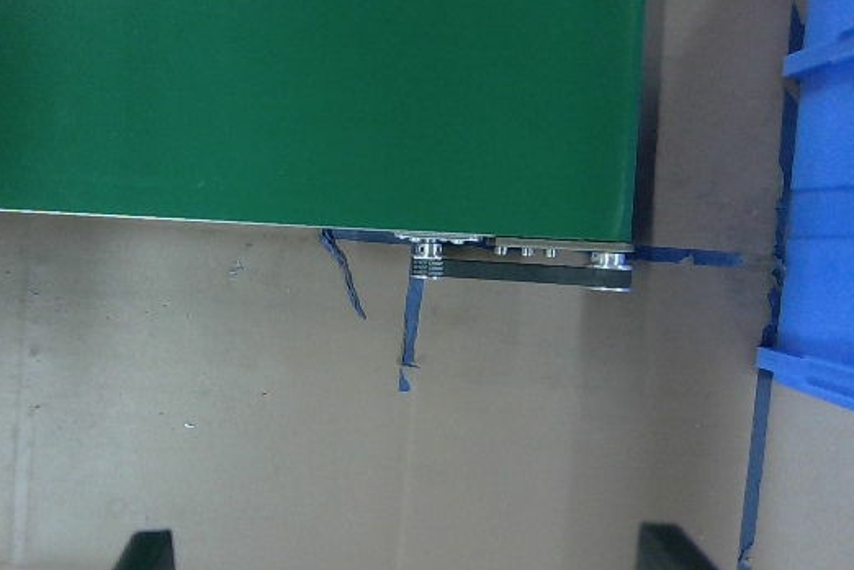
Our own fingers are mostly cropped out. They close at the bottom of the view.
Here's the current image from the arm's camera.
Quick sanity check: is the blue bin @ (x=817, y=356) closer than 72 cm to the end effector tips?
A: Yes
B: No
A: Yes
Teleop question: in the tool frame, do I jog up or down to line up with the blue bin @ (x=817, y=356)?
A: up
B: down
B: down
